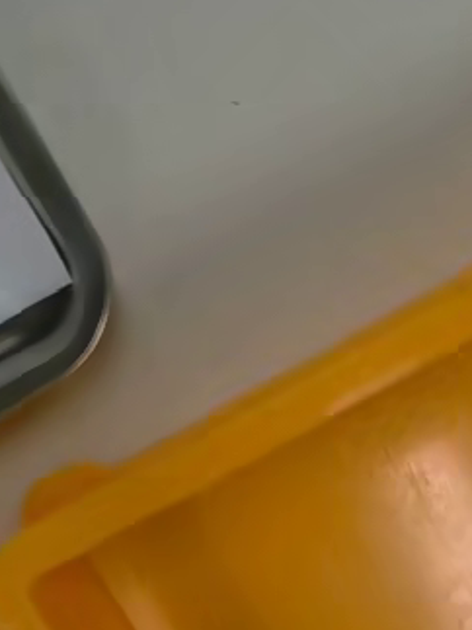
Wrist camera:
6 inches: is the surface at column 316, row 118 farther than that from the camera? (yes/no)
Yes.
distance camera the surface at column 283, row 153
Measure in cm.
Close to 29.6 centimeters.
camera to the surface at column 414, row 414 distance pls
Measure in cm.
The surface at column 414, row 414 sits about 32.0 centimeters away.
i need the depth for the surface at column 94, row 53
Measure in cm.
Roughly 28.0 centimeters from the viewpoint.
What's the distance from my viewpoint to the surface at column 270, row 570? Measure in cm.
It's about 32.3 centimeters away.
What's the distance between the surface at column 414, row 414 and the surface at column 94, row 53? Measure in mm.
Close to 188 millimeters.
